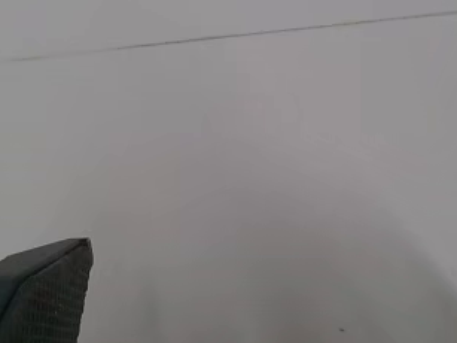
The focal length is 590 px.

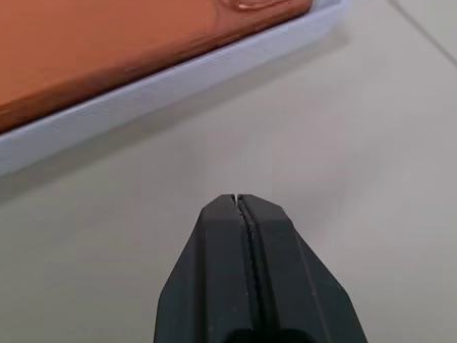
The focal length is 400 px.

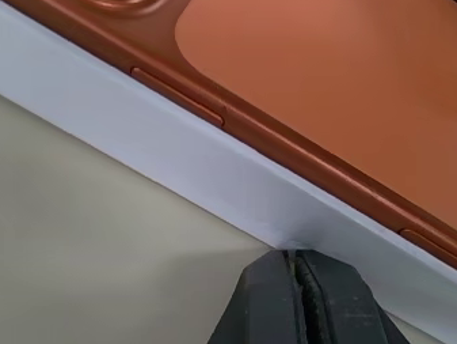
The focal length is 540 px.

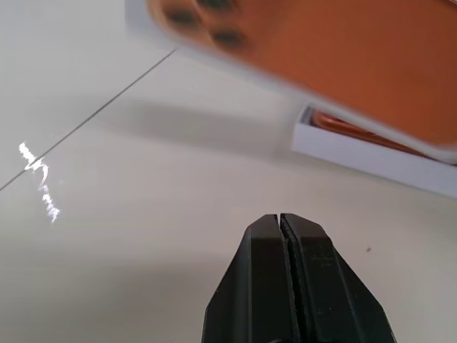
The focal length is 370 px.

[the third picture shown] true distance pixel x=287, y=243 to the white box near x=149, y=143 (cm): 3.1
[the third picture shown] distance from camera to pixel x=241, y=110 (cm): 8.6
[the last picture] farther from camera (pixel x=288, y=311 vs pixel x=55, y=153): pixel x=55, y=153
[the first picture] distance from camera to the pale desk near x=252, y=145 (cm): 16.7
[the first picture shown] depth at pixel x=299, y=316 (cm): 13.1
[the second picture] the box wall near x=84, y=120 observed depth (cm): 13.0
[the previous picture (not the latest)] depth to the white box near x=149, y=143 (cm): 9.1
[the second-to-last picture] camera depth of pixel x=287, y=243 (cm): 9.8
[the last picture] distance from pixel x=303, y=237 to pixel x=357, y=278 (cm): 1.4
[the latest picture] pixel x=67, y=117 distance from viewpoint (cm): 19.0
